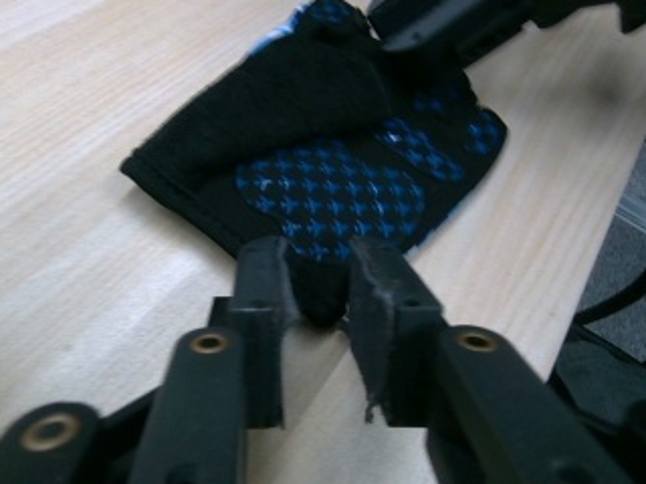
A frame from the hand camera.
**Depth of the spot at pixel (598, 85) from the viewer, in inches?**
8.1 inches, roughly.

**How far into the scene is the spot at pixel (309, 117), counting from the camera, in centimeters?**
13.5 centimeters, roughly.

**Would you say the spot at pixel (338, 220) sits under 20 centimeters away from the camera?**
yes

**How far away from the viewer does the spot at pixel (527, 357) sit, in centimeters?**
Roughly 12.7 centimeters from the viewpoint.

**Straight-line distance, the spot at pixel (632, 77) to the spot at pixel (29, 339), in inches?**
That's roughly 10.3 inches.

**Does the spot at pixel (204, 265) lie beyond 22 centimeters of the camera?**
no

